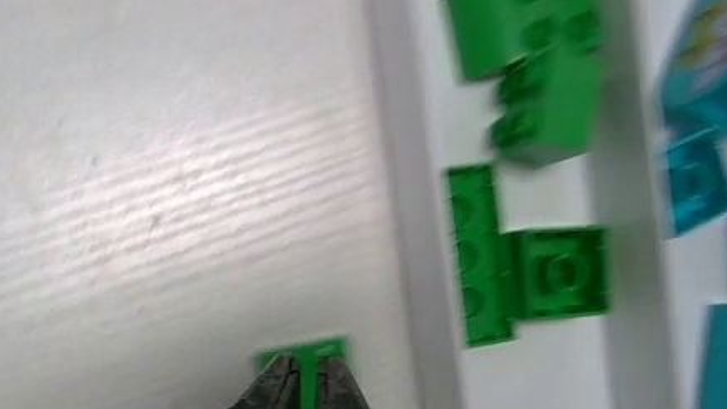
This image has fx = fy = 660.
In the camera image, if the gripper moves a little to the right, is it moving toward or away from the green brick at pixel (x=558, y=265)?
toward

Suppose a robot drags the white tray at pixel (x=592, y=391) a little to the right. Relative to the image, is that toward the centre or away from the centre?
away from the centre

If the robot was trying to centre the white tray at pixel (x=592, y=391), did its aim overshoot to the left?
yes

